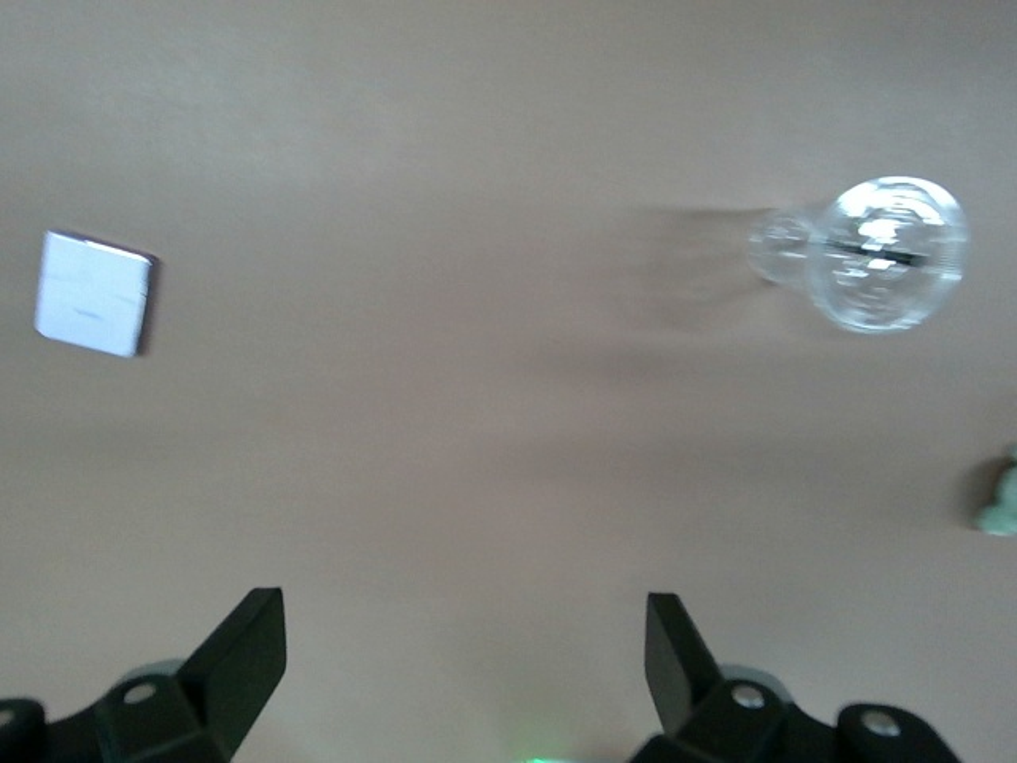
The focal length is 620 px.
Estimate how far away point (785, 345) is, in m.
0.546
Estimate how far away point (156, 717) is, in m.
0.102
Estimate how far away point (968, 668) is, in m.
0.651
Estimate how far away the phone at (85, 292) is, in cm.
48.4
